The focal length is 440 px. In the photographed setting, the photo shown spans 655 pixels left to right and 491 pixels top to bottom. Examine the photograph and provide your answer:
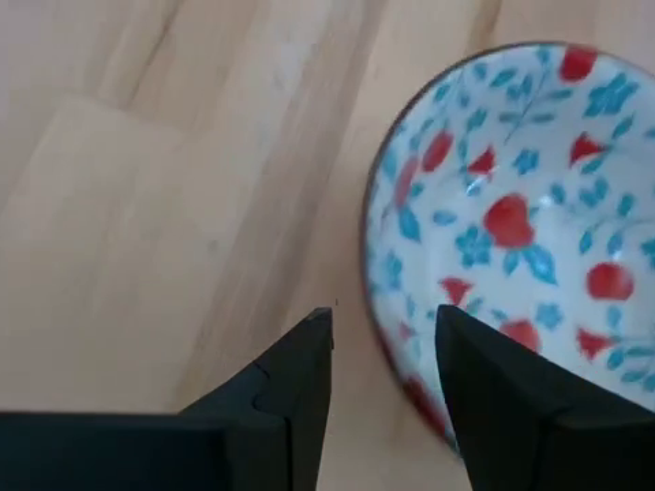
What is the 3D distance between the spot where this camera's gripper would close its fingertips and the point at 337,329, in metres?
0.040

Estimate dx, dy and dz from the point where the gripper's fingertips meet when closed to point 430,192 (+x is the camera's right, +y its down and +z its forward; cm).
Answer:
(1.9, -3.6, 3.0)

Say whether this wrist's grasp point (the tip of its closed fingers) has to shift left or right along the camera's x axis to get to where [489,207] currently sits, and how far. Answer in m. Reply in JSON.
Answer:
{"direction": "right", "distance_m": 0.041}

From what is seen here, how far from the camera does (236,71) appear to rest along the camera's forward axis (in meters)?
0.158

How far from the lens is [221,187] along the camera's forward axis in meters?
0.149

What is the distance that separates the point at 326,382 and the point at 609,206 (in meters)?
0.111

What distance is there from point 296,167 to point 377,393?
8.2cm

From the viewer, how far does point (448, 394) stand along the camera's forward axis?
94 mm

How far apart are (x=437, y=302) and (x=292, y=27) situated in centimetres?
11.4

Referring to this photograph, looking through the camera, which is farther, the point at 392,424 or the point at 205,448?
the point at 392,424

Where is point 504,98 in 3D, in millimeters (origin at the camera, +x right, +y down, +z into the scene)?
(50, -41, 123)

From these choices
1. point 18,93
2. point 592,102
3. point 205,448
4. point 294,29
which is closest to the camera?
point 205,448

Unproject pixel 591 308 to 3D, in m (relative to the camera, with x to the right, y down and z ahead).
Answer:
(0.088, 0.021, 0.143)

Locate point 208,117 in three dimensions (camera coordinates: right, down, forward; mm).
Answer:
(-41, -44, 153)

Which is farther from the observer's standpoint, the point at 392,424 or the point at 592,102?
the point at 392,424

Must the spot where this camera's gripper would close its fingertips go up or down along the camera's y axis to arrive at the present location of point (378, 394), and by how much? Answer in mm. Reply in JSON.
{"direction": "down", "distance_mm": 30}

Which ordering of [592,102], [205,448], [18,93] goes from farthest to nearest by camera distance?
1. [18,93]
2. [592,102]
3. [205,448]

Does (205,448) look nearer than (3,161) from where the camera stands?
Yes

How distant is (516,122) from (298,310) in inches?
3.51

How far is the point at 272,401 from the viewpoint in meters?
0.062

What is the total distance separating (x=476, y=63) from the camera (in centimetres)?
11.0

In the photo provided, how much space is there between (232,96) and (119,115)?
3.8 centimetres

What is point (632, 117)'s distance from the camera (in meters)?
0.122

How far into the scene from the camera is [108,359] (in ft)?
0.434

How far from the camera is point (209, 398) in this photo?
0.063m

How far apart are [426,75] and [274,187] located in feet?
0.252

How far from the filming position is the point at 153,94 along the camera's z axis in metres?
0.151
